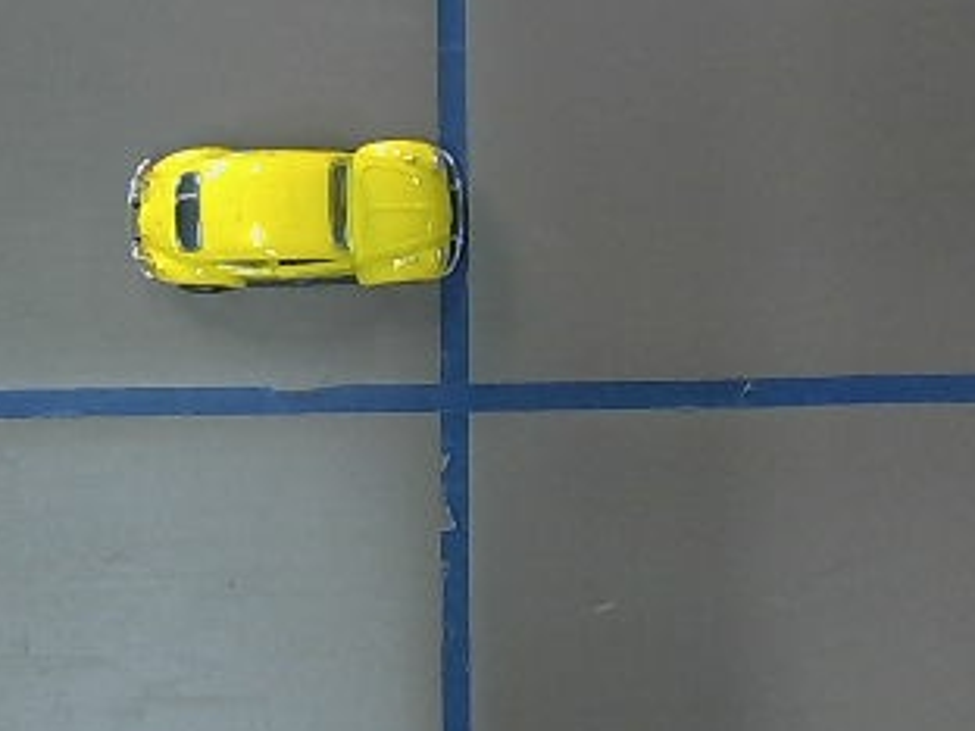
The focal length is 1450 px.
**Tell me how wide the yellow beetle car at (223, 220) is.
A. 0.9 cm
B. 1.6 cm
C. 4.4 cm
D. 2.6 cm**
C.

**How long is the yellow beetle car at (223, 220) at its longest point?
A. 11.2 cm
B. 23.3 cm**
A.

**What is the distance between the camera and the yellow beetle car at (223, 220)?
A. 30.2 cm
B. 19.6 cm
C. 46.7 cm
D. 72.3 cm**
C.

